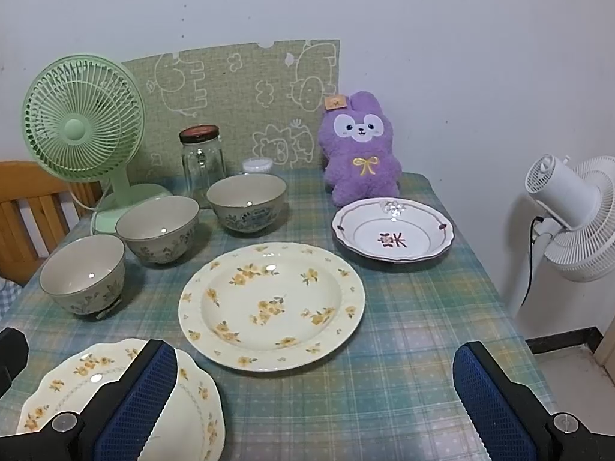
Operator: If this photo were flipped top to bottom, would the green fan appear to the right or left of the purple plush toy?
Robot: left
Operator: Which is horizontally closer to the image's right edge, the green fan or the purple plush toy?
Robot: the purple plush toy
